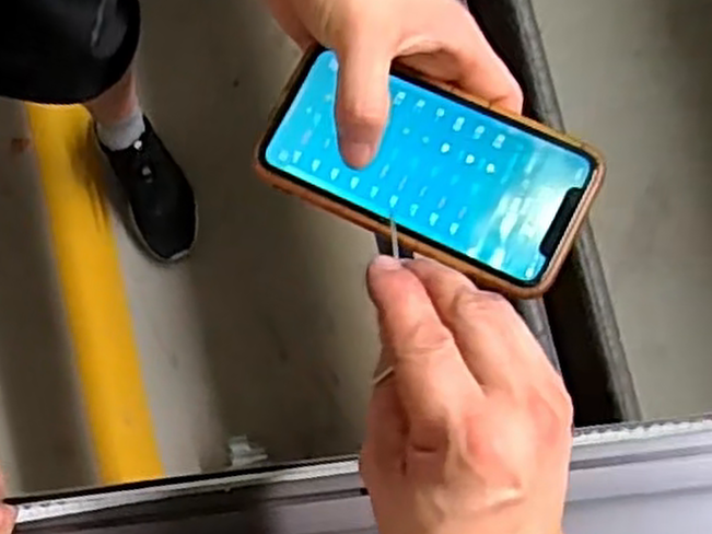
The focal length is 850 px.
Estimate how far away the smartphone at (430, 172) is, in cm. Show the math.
Edge pixels: (280, 102), (578, 234)
True size across the line of sight ~ 15.1 cm
Apparent size = sqrt((578 - 280)**2 + (234 - 102)**2) = 326 px
Depth = focal length * true size / apparent size = 850 * 15.1 / 326 = 39.4 cm
